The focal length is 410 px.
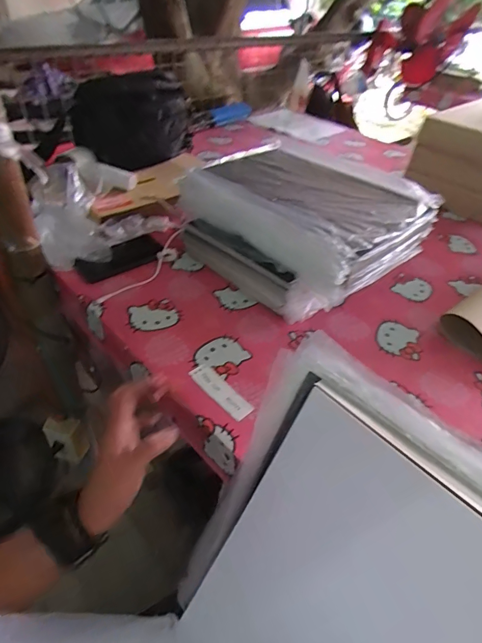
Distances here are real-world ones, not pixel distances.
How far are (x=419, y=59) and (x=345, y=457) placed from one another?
75.06 inches

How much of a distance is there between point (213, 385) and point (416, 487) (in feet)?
0.95

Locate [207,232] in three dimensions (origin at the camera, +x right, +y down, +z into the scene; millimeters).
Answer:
(-63, -167, 769)

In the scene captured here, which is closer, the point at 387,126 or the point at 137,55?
the point at 137,55

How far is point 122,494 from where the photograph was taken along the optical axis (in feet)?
1.20

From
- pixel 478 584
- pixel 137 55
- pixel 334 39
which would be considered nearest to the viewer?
pixel 478 584

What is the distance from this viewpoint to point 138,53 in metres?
1.35

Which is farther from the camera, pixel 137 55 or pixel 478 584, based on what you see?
pixel 137 55

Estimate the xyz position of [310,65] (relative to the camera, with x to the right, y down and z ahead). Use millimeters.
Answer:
(284, -1042, 1664)

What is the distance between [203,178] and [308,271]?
0.894ft

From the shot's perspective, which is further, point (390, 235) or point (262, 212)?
point (262, 212)

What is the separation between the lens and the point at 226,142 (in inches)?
52.46

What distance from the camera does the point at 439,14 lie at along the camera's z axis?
1.59 m

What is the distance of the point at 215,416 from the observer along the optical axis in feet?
1.75

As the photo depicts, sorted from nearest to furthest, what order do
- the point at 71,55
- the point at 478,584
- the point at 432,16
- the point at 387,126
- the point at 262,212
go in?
the point at 478,584 < the point at 262,212 < the point at 71,55 < the point at 432,16 < the point at 387,126

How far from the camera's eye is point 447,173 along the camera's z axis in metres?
0.96

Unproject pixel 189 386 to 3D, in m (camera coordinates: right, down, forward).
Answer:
(-0.072, 0.091, 0.573)

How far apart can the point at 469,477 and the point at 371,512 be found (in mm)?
100

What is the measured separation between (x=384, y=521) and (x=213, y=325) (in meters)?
0.38

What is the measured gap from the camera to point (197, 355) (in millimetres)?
615

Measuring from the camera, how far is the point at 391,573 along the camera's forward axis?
37.2 cm

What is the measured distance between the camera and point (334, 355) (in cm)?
40.4

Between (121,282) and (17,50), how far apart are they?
0.80 m
